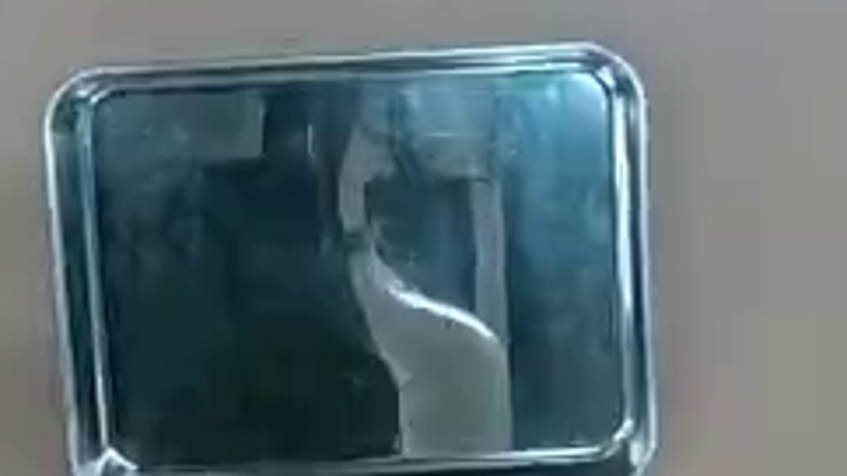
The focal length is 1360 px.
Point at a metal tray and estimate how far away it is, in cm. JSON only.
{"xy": [351, 274], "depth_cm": 61.5}
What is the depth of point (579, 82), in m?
0.604
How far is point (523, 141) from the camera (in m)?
0.607
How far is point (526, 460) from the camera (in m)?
0.623
